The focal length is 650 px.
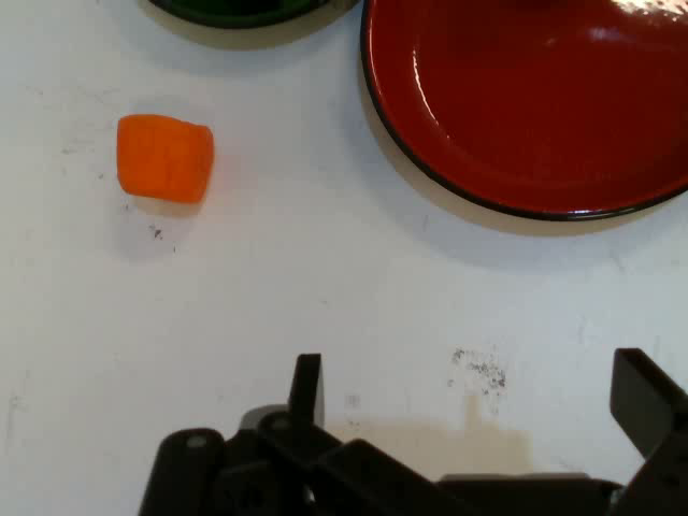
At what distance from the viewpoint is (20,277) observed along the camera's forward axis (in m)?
0.46

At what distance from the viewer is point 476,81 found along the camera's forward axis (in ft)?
1.37

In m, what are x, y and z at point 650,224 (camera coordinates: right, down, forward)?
(0.181, -0.020, 0.388)

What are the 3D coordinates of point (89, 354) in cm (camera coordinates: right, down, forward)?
(-17.3, 6.6, 44.4)

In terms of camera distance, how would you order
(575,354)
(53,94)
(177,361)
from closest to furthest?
(575,354) → (177,361) → (53,94)

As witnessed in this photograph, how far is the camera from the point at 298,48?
45.6cm

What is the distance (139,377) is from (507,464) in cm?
24.1

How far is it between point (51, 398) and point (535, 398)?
31.6 centimetres

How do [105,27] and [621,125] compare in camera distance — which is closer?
[621,125]

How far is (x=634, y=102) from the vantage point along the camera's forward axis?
1.307ft

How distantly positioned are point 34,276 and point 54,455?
0.12m

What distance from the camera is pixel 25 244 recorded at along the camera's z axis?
468 mm

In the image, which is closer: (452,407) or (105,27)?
(452,407)

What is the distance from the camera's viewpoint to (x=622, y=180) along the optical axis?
0.39 meters

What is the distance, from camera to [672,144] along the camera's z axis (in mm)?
387

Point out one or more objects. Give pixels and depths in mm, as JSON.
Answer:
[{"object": "red plate", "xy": [516, 97], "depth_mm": 411}, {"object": "orange chunk", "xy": [165, 157], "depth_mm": 403}]

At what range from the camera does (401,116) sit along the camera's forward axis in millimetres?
402

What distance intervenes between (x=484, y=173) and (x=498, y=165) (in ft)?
0.04
